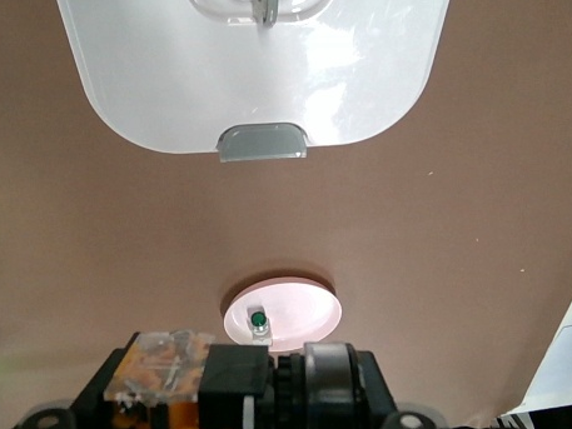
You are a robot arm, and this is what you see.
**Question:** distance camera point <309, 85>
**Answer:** 32.5 centimetres.

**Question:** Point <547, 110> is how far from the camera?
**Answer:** 56.2 centimetres.

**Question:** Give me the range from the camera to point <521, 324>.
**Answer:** 90.3 centimetres.

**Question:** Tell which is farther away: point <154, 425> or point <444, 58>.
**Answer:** Point <444, 58>.

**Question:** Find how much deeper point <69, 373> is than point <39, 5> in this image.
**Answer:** 42.0 centimetres.

